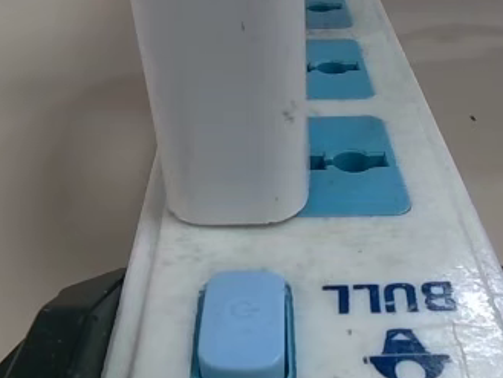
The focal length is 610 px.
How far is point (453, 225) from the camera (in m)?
0.093
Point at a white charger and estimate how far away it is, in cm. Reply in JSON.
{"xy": [217, 45], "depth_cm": 7.4}
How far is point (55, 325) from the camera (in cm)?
7.5
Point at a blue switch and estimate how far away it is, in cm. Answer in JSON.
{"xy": [245, 332], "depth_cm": 7.4}
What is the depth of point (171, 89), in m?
0.079
